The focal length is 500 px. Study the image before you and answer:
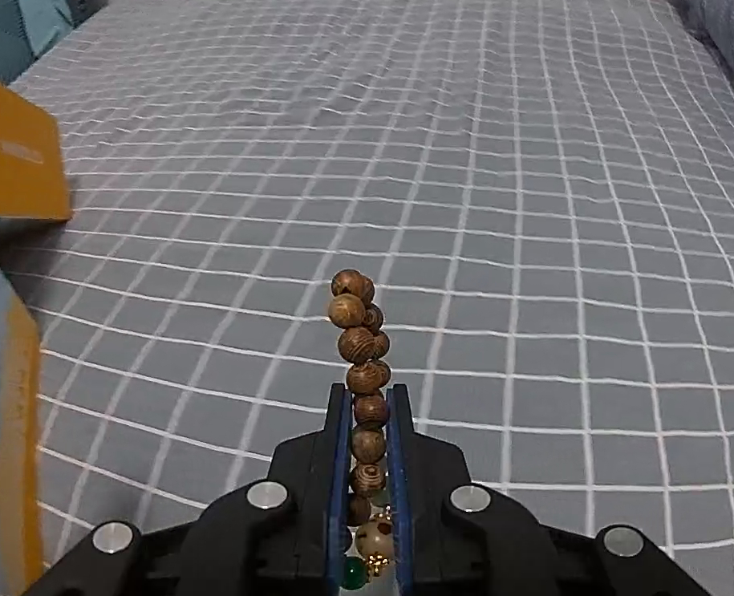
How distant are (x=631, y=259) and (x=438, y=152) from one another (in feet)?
0.765

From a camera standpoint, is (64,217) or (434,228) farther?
(64,217)

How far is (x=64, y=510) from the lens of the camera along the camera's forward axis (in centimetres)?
24.6

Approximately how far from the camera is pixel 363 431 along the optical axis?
4.04 inches

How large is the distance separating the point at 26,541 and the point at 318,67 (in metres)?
0.696

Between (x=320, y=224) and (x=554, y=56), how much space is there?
0.527m

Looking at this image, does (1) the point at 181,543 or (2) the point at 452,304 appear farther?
(2) the point at 452,304

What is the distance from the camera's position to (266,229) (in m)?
0.425

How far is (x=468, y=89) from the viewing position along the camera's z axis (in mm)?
615

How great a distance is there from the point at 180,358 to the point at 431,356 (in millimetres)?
171

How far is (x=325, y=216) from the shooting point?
433 millimetres

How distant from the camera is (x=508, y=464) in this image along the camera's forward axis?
25.8 cm

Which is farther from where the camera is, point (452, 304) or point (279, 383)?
point (452, 304)

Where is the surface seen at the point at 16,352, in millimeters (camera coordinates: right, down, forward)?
(-252, 42, 289)

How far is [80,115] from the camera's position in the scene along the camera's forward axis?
67.0cm

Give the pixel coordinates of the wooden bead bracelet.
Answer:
(365,351)

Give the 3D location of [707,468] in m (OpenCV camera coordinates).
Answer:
(0.206, 0.106, 0.236)

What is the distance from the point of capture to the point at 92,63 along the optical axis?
82.0cm
